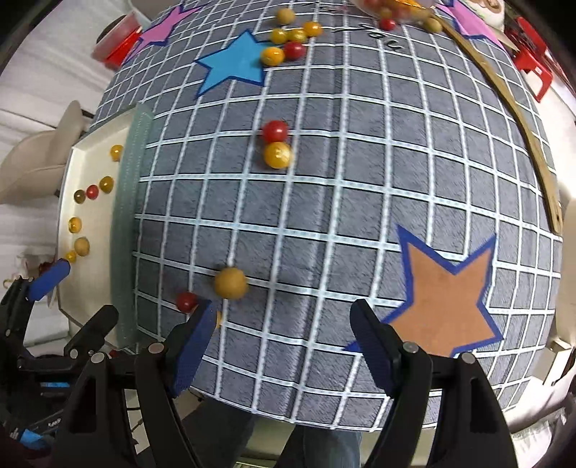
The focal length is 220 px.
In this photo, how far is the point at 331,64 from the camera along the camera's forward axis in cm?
16.5

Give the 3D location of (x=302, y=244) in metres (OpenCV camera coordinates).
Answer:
(0.015, -0.001, 0.169)

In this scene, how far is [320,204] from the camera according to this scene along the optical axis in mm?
167

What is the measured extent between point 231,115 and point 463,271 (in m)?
0.254

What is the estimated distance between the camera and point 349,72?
0.525ft

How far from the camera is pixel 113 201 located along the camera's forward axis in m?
0.178

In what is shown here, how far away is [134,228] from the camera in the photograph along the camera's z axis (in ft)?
0.697

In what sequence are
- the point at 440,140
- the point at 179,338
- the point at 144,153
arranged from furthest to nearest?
the point at 144,153 → the point at 440,140 → the point at 179,338

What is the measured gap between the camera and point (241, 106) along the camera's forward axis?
0.185 m

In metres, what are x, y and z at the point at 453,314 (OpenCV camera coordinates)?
(0.143, 0.058, 0.138)

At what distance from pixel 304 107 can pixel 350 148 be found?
0.058 m

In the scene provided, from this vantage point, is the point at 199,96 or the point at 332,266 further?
the point at 199,96

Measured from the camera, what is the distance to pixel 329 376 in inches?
6.20

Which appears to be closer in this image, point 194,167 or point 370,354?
point 370,354

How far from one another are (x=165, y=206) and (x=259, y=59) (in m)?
0.195

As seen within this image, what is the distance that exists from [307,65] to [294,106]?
60 mm

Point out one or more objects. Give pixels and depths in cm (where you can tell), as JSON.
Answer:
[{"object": "tan fruit", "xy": [230, 283], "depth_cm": 16.1}, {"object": "red fruit", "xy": [186, 301], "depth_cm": 17.8}, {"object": "wooden strip", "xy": [518, 115]}]

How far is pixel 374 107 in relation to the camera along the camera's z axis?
15.6cm
